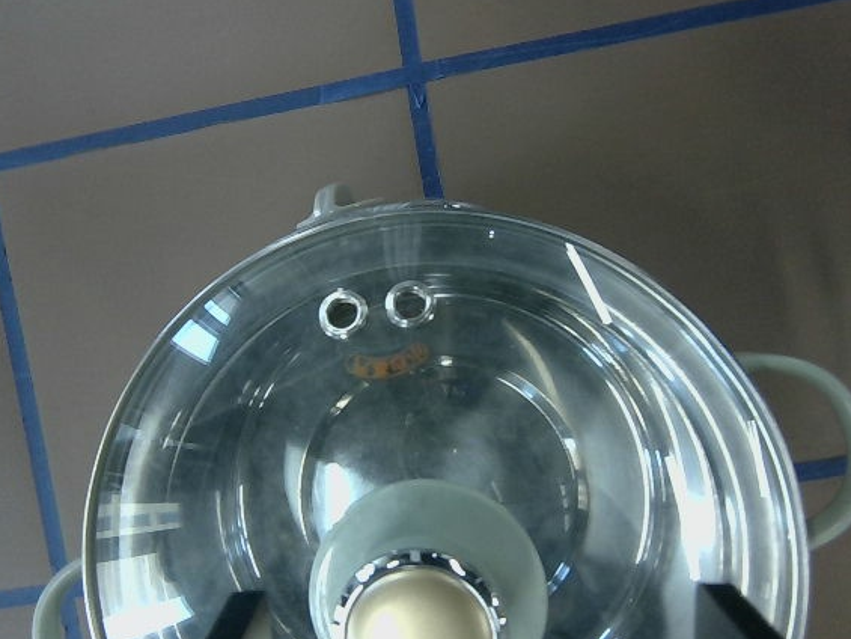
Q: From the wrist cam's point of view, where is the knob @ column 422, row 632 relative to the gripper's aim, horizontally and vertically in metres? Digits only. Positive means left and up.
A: +0.013, -0.013
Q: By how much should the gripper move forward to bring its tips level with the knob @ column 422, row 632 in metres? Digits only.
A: 0.011
